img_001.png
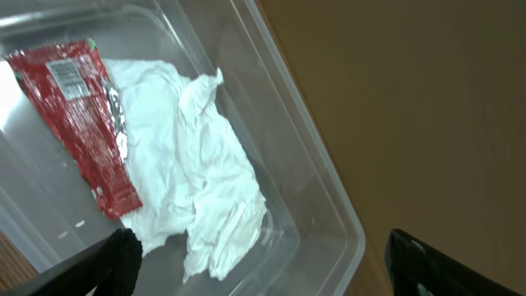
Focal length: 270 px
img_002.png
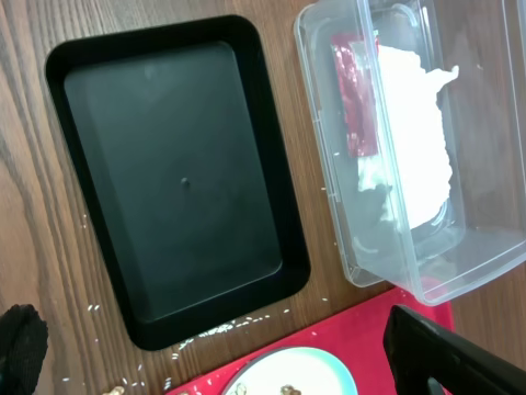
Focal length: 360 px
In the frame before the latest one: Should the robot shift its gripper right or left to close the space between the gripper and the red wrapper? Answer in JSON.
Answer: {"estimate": "left"}
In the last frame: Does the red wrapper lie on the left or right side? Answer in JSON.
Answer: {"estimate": "right"}
